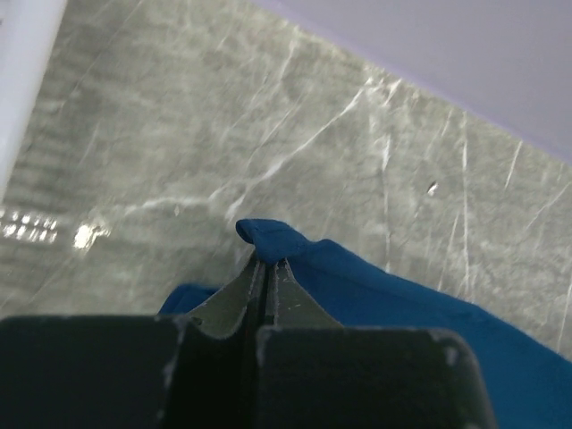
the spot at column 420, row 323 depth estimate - 29.8 cm
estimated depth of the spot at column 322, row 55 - 28.0 cm
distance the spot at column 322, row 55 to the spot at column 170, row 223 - 17.9 cm
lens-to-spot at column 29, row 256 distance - 19.0 cm
